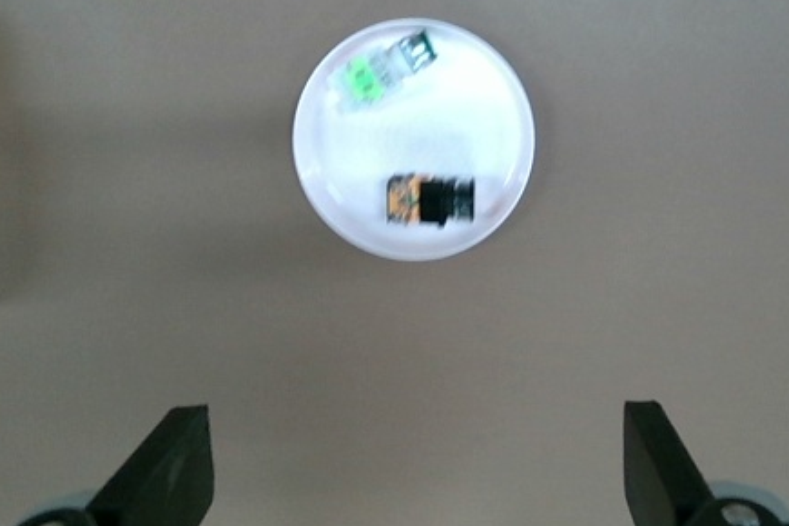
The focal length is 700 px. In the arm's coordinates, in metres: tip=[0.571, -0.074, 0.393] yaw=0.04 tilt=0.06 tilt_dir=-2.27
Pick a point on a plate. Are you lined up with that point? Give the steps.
Plate: pixel (456, 120)
Where the gripper would land: (465, 155)
Error right in the picture ≈ -0.007 m
Error up in the picture ≈ 0.028 m
Picture right, in the arm's axes = (cos(yaw), sin(yaw)) = (cos(0.04), sin(0.04)) = (0.999, 0.040)
Picture up, in the arm's axes = (-sin(yaw), cos(yaw)) = (-0.040, 0.999)
Move = error right × picture right + error up × picture up = -0.007 × (0.999, 0.040) + 0.028 × (-0.040, 0.999) = (-0.008, 0.028) m
Target = tip + move = (0.571, -0.074) + (-0.008, 0.028) = (0.563, -0.046) m
Distance to move = √((-0.008)² + 0.028²) = 0.029 m
Lined up (within 0.02 m)? 0.029 ≥ 0.02, so no
